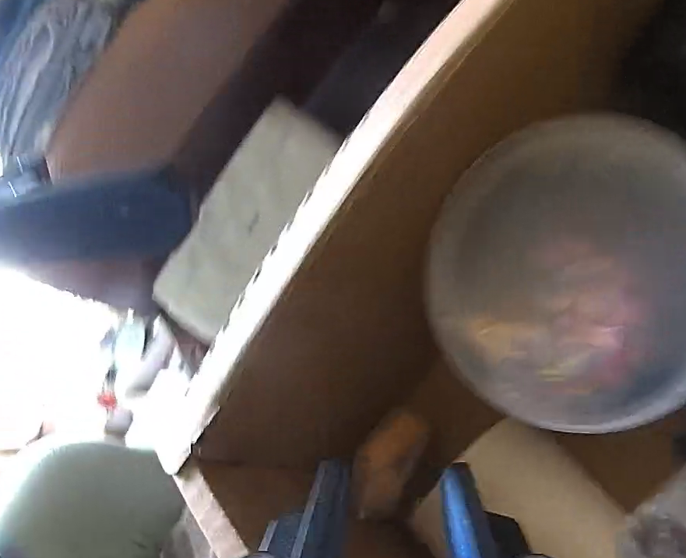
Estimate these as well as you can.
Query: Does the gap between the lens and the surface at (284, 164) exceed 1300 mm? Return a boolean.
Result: false
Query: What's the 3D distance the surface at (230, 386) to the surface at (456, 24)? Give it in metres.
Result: 0.133 m
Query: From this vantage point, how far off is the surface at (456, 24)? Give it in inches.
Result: 5.0 in
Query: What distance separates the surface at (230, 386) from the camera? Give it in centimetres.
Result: 14.8 cm
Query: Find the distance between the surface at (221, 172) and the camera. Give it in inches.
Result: 24.7 in
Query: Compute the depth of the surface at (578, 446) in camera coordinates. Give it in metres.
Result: 0.145 m
